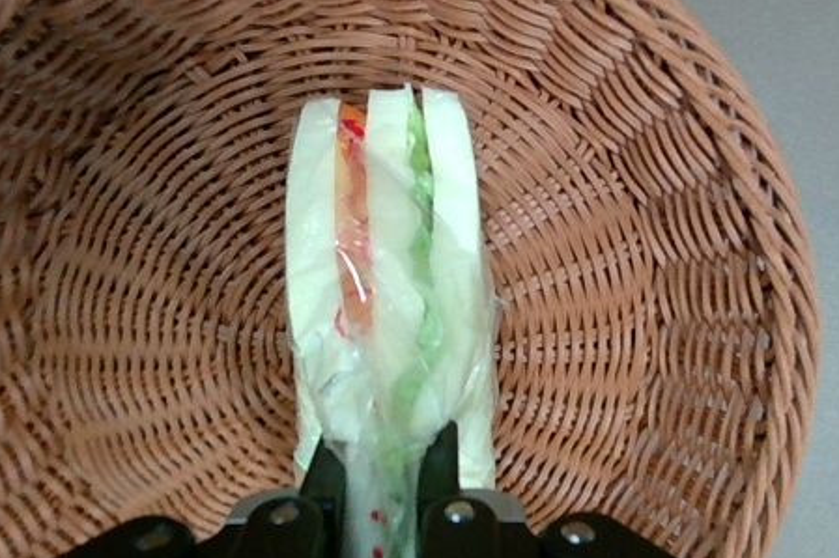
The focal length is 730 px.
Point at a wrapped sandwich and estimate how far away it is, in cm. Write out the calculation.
Pixel: (389, 301)
Opposite edges: (295, 376), (493, 366)
Size in pixels = sqrt((493 - 295)**2 + (376 - 366)**2) = 198 px
True size ~ 4.3 cm
Depth = focal length * true size / size in pixels = 730 * 4.3 / 198 = 15.9 cm
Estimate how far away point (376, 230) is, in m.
0.160
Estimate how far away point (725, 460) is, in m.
0.229
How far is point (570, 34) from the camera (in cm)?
21.8
